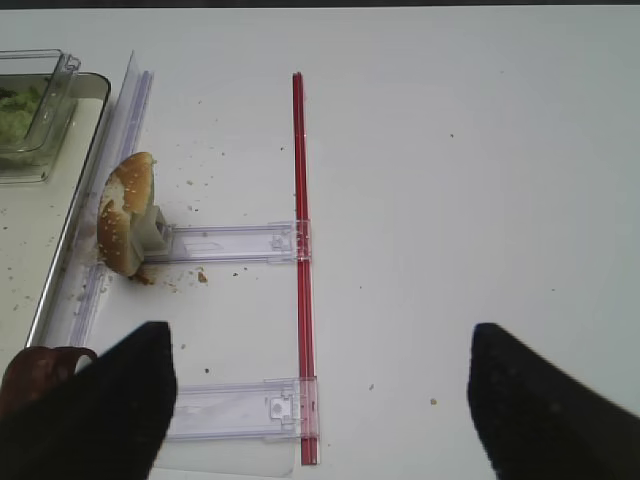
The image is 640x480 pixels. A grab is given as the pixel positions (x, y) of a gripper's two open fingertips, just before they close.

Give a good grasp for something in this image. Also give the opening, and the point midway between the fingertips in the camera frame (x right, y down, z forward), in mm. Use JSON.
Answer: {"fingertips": [[85, 225], [178, 200]], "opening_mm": 66, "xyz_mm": [-138, -9, 357]}

